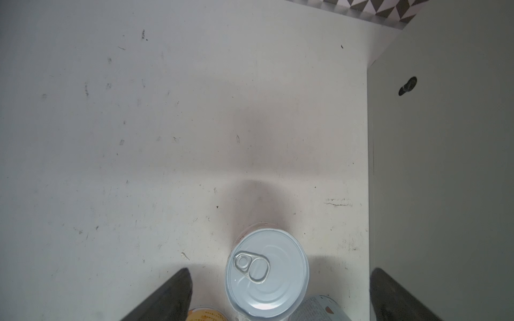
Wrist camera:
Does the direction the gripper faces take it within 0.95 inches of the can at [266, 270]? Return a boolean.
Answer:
false
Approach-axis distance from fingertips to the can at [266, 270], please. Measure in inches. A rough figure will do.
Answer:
2 inches
